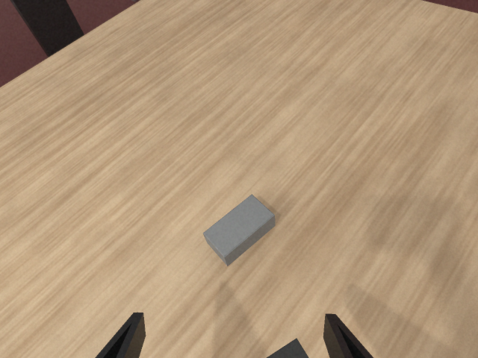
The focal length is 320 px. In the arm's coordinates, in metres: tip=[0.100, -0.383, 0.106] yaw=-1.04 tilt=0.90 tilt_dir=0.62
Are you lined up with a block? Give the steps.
Block: at (240, 229)
Where the gripper would land if it went straight down: (248, 350)
Error right in the picture ≈ -0.001 m
Error up in the picture ≈ 0.079 m
Picture right, in the arm's axes = (cos(yaw), sin(yaw)) = (cos(-1.04), sin(-1.04)) = (0.506, -0.862)
Picture up, in the arm's axes = (-sin(yaw), cos(yaw)) = (0.862, 0.506)
Move = error right × picture right + error up × picture up = -0.001 × (0.506, -0.862) + 0.079 × (0.862, 0.506) = (0.068, 0.041) m
Goal = tip + move = (0.100, -0.383) + (0.068, 0.041) = (0.168, -0.342) m
Length of the move = √(0.068² + 0.041²) = 0.079 m
Lined up (within 0.02 m)? 0.079 ≥ 0.02, so no
